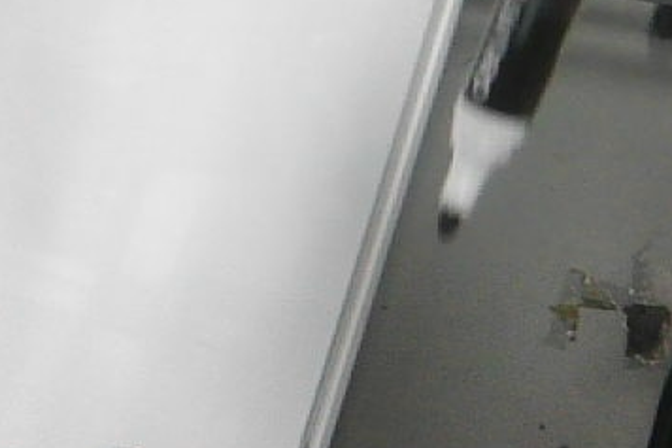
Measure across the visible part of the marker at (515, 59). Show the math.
Real size ≈ 1.2 cm
Edges: (482, 45), (550, 74)
Size in pixels = √((550 − 482)² + (74 − 45)²) = 74 px
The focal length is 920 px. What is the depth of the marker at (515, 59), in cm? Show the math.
Distance = focal length × real size / size in pixels = 920 × 1.2 / 74 = 14.9 cm
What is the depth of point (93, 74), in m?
0.349
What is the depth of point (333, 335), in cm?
45.0
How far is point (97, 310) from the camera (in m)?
0.359
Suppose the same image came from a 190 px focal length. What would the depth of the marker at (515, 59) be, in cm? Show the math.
Distance = focal length × real size / size in pixels = 190 × 1.2 / 74 = 3.1 cm
